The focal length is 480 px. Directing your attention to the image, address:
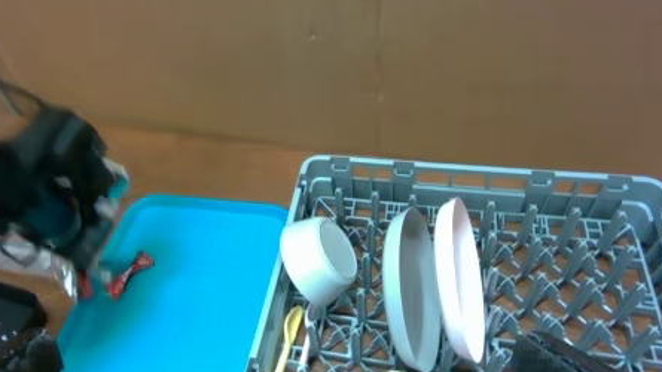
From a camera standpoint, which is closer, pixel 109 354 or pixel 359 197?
pixel 109 354

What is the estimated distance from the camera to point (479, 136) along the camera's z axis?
0.80m

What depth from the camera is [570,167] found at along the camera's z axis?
799 mm

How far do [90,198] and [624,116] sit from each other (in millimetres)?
720

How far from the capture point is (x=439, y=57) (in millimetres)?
706

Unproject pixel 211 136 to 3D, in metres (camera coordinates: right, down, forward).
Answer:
(-0.240, -0.100, 0.950)

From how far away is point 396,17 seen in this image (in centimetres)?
67.3

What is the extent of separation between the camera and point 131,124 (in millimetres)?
995

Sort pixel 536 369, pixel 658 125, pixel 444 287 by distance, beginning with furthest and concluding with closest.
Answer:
pixel 658 125 > pixel 444 287 > pixel 536 369

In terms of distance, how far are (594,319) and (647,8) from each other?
382mm

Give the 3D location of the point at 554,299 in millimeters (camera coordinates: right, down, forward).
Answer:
(291, 150, 667)

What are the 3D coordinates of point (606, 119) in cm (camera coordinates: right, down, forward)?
(38.7, -9.4, 71.9)

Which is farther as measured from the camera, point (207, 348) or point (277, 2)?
point (277, 2)

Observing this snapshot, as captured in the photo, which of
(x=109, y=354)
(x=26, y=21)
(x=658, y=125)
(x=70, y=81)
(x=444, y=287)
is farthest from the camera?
(x=70, y=81)

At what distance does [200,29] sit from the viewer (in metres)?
0.77

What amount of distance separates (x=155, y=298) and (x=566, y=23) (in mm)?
675

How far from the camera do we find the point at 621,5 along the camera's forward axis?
23.49 inches

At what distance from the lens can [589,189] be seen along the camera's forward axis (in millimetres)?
706

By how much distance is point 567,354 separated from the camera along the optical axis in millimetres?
83

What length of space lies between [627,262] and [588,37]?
0.30 metres

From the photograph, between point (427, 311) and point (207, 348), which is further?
point (207, 348)

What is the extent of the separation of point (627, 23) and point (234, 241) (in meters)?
0.61

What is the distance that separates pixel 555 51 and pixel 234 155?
55.2 cm
